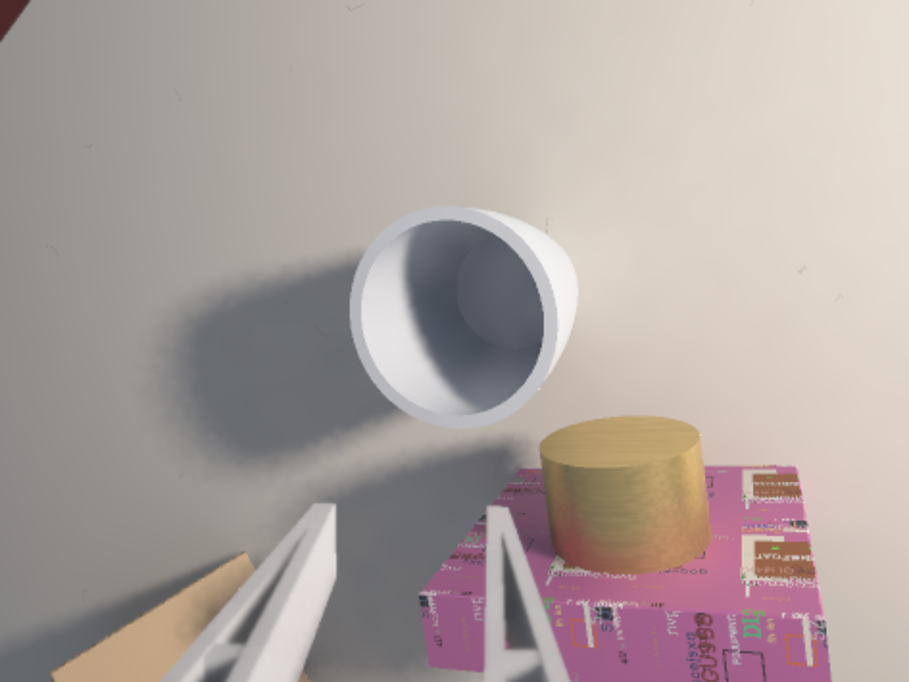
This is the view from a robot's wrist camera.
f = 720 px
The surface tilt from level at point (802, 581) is 90 degrees.
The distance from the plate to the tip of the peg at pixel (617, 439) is 32 millimetres.
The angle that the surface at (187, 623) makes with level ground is 60 degrees.
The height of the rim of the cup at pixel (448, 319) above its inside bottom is 65 millimetres.
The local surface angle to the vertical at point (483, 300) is 90 degrees.
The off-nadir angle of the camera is 25 degrees.
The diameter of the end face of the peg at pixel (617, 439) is 50 millimetres.
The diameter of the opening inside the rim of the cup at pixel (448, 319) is 64 millimetres.
